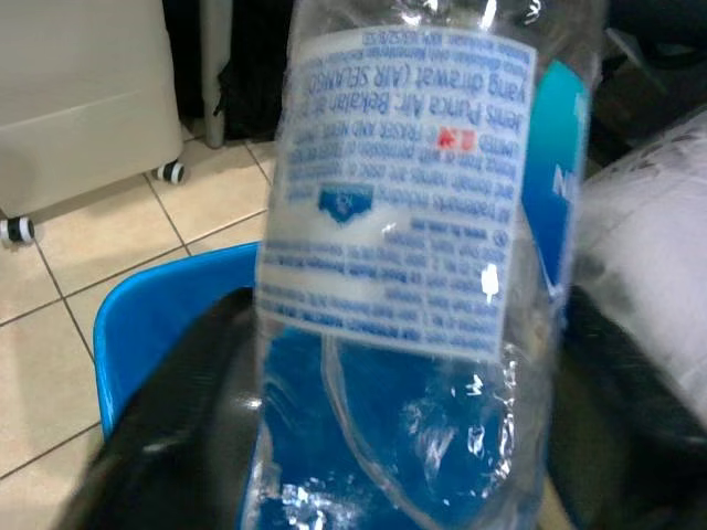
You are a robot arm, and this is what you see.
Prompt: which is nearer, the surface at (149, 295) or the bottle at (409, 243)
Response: the bottle at (409, 243)

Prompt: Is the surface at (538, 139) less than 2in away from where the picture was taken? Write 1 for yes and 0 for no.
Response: 0

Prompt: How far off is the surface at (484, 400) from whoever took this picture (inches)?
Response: ~2.6in

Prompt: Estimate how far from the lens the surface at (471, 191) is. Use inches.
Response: ~2.5in

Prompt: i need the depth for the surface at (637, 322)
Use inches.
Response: ~12.4in

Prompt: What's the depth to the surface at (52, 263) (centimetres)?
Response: ~71.7cm

